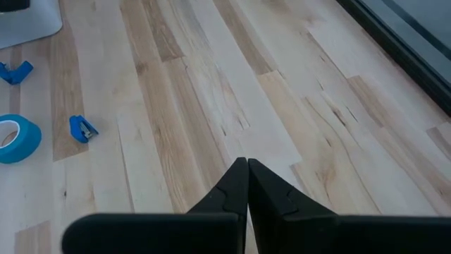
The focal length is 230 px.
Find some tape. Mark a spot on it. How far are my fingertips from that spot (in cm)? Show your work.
Where the fingertips would meet: pixel (248, 167), depth ≈ 10.9 cm
Tape: pixel (21, 135), depth ≈ 29.6 cm
Forward = object depth - fingertip depth = 29.6 - 10.9 = 18.7 cm
Right of the fingertips ≈ -27.5 cm
Down from the fingertips ≈ -0.9 cm
Distance = √(forward² + right² + down²) = √(18.7² + (-27.5)² + (-0.9)²) = 33.3 cm
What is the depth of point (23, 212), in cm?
27.5
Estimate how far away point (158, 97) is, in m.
0.349
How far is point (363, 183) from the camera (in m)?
0.286
